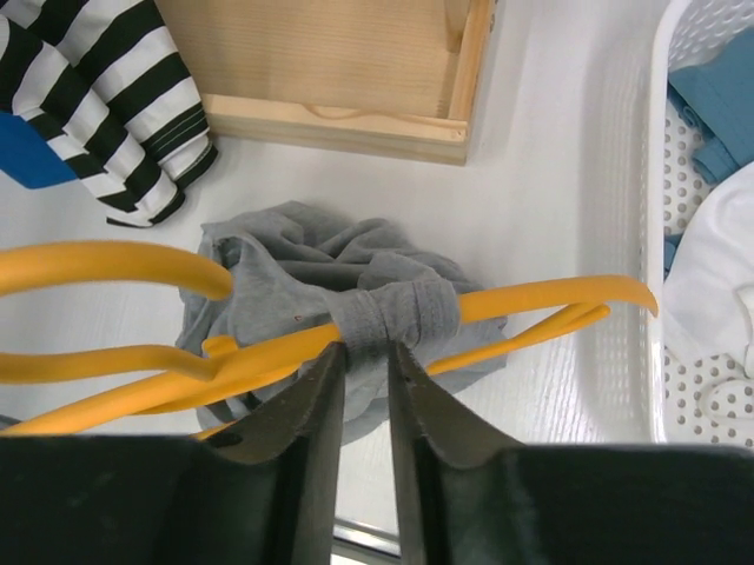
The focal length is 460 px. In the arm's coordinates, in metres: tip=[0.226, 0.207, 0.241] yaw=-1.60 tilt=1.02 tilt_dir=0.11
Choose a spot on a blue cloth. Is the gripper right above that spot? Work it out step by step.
Blue cloth: at (710, 94)
Spot straight below the gripper: (365, 348)
Gap right in the picture ≈ 0.202 m
Gap up in the picture ≈ 0.177 m
Picture right, in the arm's axes = (cos(yaw), sin(yaw)) = (cos(-1.60), sin(-1.60)) = (-0.029, -1.000)
Picture up, in the arm's axes = (-sin(yaw), cos(yaw)) = (1.000, -0.029)
Move = gap right × picture right + gap up × picture up = 0.202 × (-0.029, -1.000) + 0.177 × (1.000, -0.029) = (0.171, -0.207) m
Target = tip + move = (0.226, 0.207) + (0.171, -0.207) = (0.397, 0.000) m
Distance to move = √(0.171² + (-0.207)²) = 0.268 m
Lined up (within 0.02 m)? 0.268 ≥ 0.02, so no
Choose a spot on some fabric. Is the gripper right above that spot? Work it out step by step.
Fabric: at (308, 267)
Spot straight below the gripper: (365, 348)
Gap right in the picture ≈ -0.080 m
Gap up in the picture ≈ 0.057 m
Picture right, in the arm's axes = (cos(yaw), sin(yaw)) = (cos(-1.60), sin(-1.60)) = (-0.029, -1.000)
Picture up, in the arm's axes = (-sin(yaw), cos(yaw)) = (1.000, -0.029)
Move = gap right × picture right + gap up × picture up = -0.080 × (-0.029, -1.000) + 0.057 × (1.000, -0.029) = (0.059, 0.078) m
Target = tip + move = (0.226, 0.207) + (0.059, 0.078) = (0.285, 0.285) m
Distance to move = √(0.059² + 0.078²) = 0.098 m
Lined up (within 0.02 m)? 0.098 ≥ 0.02, so no
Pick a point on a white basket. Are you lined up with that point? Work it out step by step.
White basket: at (695, 30)
Spot straight below the gripper: (365, 348)
Gap right in the picture ≈ 0.185 m
Gap up in the picture ≈ 0.212 m
Picture right, in the arm's axes = (cos(yaw), sin(yaw)) = (cos(-1.60), sin(-1.60)) = (-0.029, -1.000)
Picture up, in the arm's axes = (-sin(yaw), cos(yaw)) = (1.000, -0.029)
Move = gap right × picture right + gap up × picture up = 0.185 × (-0.029, -1.000) + 0.212 × (1.000, -0.029) = (0.207, -0.191) m
Target = tip + move = (0.226, 0.207) + (0.207, -0.191) = (0.433, 0.016) m
Distance to move = √(0.207² + (-0.191)²) = 0.282 m
Lined up (within 0.02 m)? 0.282 ≥ 0.02, so no
